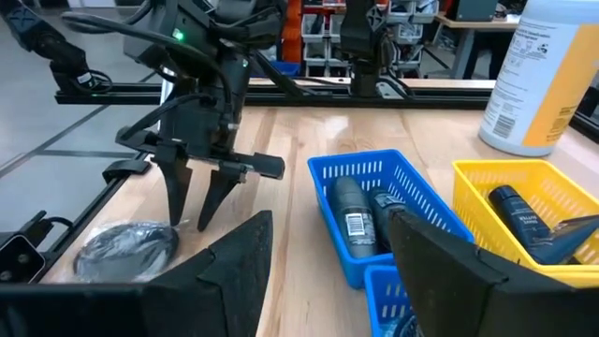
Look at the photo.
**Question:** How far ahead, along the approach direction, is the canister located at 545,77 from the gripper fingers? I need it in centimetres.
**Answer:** 32.0 cm forward.

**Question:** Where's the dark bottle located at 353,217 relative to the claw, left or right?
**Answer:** The answer is right.

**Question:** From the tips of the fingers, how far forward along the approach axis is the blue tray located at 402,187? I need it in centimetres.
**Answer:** About 22.1 cm.

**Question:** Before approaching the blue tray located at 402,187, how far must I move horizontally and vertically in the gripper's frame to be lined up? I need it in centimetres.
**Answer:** Move the gripper 10.4 cm right and 8.5 cm down.

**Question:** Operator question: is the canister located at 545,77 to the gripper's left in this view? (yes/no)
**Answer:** No

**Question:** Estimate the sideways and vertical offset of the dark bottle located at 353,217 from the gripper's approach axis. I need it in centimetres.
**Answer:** Shift 4.0 cm right and 9.4 cm down.

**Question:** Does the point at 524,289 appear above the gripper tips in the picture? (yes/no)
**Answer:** No.

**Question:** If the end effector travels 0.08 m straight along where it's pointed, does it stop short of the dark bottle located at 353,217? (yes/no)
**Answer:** Yes

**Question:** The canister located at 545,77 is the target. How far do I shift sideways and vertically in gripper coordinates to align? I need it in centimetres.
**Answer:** To center the canister located at 545,77 on the tool axis, the gripper moves 31.0 cm right and 3.1 cm up.

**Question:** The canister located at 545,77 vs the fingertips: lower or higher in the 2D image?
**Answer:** The canister located at 545,77 is higher in the 2D image.

